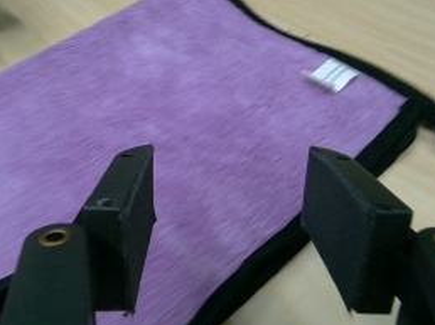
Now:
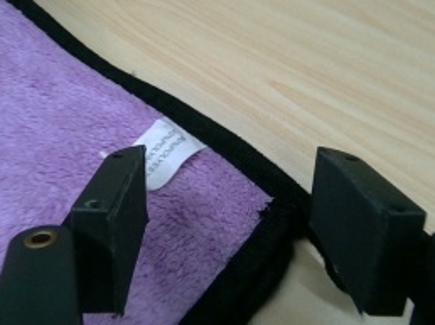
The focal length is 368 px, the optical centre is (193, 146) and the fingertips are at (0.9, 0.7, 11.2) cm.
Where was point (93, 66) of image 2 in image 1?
[279, 31]
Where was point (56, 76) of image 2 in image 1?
[254, 36]
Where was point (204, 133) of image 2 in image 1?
[361, 66]
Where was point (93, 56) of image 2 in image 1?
[275, 26]
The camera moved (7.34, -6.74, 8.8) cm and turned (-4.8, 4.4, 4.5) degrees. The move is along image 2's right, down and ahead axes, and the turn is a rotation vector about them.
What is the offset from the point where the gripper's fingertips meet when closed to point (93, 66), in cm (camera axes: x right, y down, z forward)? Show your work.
Match in image 1: (279, 31)
Lens distortion: small
With the camera's turn undone = (279, 31) rotated by (4.8, -4.4, -4.5) degrees = (241, -7)
Disparity in x = 241 - 93 = 148 px
Pixels from centre = 241 - 193 = 48 px
Depth = (focal length × move right - pixels from centre × move ahead) / disparity = (368 × 7.34 - 48 × 8.8) / 148 = (2701.12 - 422.4) / 148 = 2278.72 / 148 = 15.4 cm
Right of the camera = (x - centre x) × depth / focal length = (93 - 193) × 15.4 / 368 = -4.2 cm
Down from the camera = (y - centre y) × depth / focal length = (66 - 146) × 15.4 / 368 = -3.3 cm
From the fingertips = (right, down, depth) - fingertips = (-4.2, -3.3, 15.4) - (0.9, 0.7, 11.2) = (-5.1, -4.0, 4.2) cm
Is that point where the fingertips would close? no
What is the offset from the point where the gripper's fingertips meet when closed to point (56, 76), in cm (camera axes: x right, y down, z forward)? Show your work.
Match in image 1: (254, 36)
Lens distortion: small
With the camera's turn undone = (254, 36) rotated by (4.8, -4.4, -4.5) degrees = (216, -1)
Disparity in x = 216 - 56 = 160 px
Pixels from centre = 216 - 193 = 23 px
Depth = (focal length × move right - pixels from centre × move ahead) / disparity = (368 × 7.34 - 23 × 8.8) / 160 = (2701.12 - 202.4) / 160 = 2498.72 / 160 = 15.6 cm
Right of the camera = (x - centre x) × depth / focal length = (56 - 193) × 15.6 / 368 = -5.8 cm
Down from the camera = (y - centre y) × depth / focal length = (76 - 146) × 15.6 / 368 = -3.0 cm
From the fingertips = (right, down, depth) - fingertips = (-5.8, -3.0, 15.6) - (0.9, 0.7, 11.2) = (-6.7, -3.7, 4.4) cm
Is that point where the fingertips would close? no
